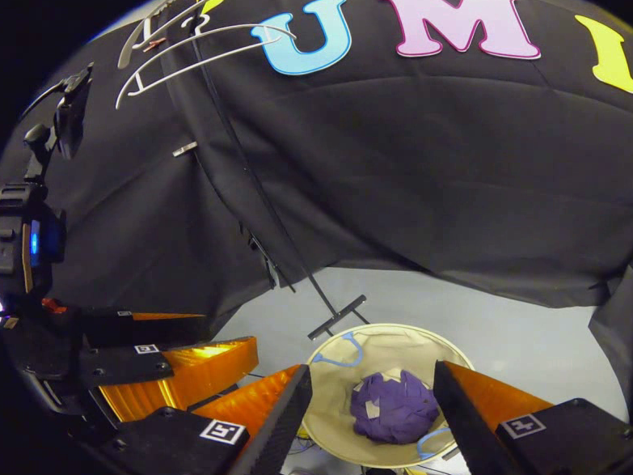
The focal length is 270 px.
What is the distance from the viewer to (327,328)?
3.051 ft

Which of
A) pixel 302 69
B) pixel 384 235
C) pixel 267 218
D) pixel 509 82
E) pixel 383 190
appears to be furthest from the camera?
pixel 267 218

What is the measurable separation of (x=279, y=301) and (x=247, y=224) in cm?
42.5

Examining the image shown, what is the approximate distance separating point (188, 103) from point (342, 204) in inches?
30.74

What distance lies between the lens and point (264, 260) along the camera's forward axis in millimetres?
1181

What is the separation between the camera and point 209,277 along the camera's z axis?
1.120 metres

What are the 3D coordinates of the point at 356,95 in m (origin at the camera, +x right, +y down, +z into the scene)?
(0.084, -0.426, 0.578)

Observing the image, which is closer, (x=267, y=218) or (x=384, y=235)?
(x=384, y=235)

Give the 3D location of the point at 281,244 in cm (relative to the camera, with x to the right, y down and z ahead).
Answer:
(-14.8, 3.3, 108.7)

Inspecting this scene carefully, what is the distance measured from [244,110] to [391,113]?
0.520 meters

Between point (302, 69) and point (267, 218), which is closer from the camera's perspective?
point (302, 69)

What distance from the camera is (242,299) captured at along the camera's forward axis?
1.222m

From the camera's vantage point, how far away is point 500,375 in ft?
1.744

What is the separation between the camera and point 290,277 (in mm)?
1182

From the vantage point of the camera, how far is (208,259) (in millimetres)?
1086

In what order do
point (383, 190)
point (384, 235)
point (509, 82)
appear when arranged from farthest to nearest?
point (384, 235) > point (383, 190) > point (509, 82)

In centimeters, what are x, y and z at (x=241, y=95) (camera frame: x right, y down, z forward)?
(-29.0, -55.6, 75.1)

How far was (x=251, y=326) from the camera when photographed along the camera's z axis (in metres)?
1.147

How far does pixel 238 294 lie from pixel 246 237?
330mm

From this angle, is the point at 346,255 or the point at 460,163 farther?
the point at 346,255

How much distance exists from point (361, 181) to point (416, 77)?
15.63 inches

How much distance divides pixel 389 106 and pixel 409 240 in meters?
0.504

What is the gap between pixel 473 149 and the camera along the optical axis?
0.516 metres
